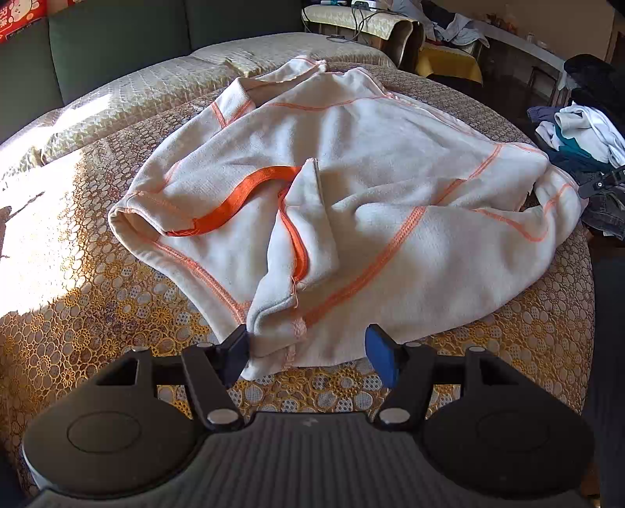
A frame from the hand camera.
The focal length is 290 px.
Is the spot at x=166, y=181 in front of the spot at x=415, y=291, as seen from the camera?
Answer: nope
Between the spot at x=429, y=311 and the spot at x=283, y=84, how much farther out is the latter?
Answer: about 223 millimetres
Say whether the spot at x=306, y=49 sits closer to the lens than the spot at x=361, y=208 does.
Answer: nope
